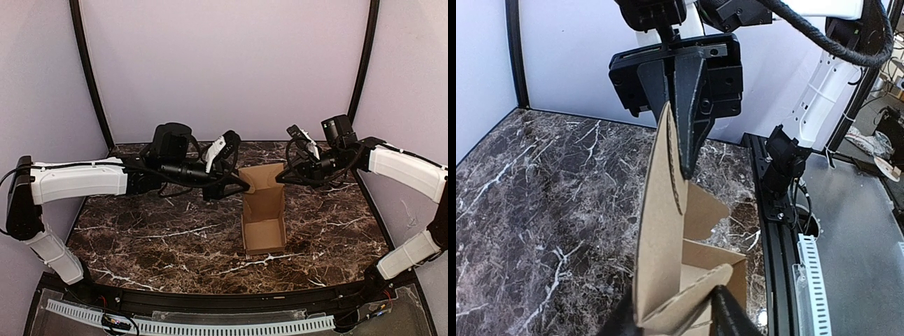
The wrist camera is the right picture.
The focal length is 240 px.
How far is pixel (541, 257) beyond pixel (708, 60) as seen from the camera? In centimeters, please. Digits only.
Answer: 15.8
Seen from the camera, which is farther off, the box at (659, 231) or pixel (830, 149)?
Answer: pixel (830, 149)
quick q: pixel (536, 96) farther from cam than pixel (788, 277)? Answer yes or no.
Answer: Yes.
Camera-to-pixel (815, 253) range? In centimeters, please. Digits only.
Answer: 40.2
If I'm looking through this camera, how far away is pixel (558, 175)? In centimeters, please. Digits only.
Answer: 46.0
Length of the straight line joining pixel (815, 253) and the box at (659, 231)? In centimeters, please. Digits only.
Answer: 44.8
